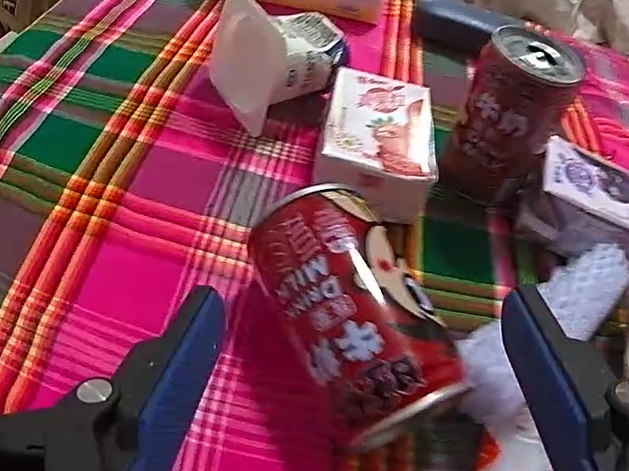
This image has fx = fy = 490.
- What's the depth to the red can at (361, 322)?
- approximately 5.5 in
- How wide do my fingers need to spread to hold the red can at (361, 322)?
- approximately 1.7 in
